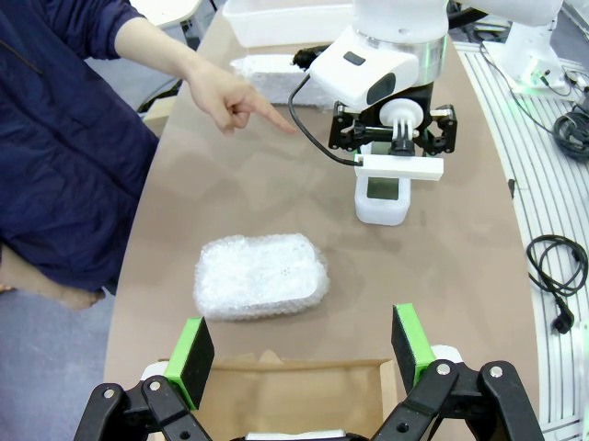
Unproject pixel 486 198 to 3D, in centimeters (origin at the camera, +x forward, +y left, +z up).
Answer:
(44.4, -28.2, 4.1)

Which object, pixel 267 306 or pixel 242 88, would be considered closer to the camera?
pixel 267 306

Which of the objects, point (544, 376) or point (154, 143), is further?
point (154, 143)

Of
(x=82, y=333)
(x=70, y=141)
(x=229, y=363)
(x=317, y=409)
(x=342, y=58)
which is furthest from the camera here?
(x=82, y=333)

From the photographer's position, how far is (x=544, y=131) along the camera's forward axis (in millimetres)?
641

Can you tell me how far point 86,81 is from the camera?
0.474 meters

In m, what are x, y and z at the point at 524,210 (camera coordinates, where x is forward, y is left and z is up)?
(0.561, -0.453, 0.030)

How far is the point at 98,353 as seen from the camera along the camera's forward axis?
4.551 ft

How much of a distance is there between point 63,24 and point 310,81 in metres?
0.440

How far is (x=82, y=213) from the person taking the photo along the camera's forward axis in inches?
19.61

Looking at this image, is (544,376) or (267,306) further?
(544,376)

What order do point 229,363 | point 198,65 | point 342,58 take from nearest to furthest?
point 342,58
point 229,363
point 198,65

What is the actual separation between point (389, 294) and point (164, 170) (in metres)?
0.416

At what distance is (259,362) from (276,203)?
0.224m

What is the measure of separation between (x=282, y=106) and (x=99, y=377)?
1.549 m

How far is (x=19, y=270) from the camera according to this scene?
464 mm

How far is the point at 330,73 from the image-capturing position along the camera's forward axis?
0.257 m

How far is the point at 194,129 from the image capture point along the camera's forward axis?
1.898ft

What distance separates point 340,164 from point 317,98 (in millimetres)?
128

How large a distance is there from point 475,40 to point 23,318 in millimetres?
3606

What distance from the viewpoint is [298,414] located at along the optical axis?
13.77 inches

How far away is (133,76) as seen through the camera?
2.152 meters

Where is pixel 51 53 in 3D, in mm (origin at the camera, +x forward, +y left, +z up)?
(387, 403, 283)
